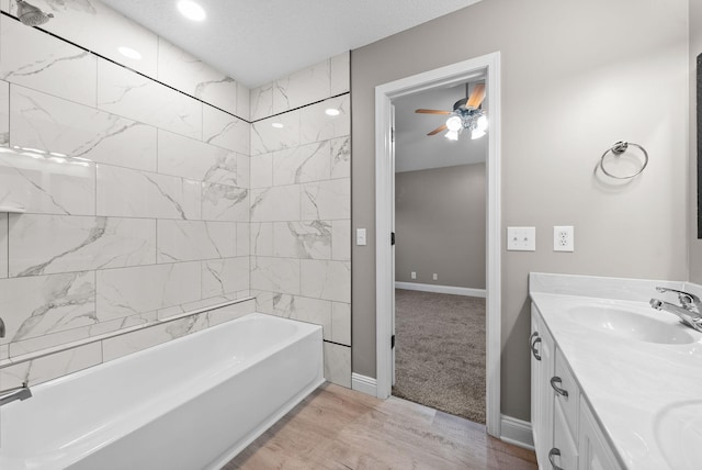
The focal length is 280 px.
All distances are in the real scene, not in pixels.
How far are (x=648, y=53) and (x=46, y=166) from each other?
121 inches

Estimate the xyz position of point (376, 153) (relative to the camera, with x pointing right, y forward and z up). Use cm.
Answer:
(19, 202, 59)

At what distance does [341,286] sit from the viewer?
2193 millimetres

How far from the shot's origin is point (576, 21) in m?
1.46

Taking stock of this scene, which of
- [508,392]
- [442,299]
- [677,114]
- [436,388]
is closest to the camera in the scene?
[677,114]

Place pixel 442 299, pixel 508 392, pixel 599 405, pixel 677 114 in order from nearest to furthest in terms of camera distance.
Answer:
1. pixel 599 405
2. pixel 677 114
3. pixel 508 392
4. pixel 442 299

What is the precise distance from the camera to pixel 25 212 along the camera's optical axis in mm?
1410

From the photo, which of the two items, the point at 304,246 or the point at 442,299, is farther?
the point at 442,299

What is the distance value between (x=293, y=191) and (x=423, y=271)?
156 inches

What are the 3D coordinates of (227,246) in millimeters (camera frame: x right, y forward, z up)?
(-1087, 2465, -101)

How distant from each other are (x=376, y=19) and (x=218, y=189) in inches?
68.4

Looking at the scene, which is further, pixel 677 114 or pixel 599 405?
pixel 677 114

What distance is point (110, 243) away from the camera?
1732 mm

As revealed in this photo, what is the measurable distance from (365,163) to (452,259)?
386 centimetres

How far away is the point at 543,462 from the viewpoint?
1177 millimetres

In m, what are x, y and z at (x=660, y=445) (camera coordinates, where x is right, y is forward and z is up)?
(0.52, 0.47, -0.35)

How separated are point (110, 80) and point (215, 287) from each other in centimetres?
156

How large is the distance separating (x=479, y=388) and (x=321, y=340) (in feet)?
4.17

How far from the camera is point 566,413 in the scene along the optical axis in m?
0.85

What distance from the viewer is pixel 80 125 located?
1603mm

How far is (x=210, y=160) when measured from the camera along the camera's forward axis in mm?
2311

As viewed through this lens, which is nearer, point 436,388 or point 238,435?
point 238,435

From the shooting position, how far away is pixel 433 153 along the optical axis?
5039mm
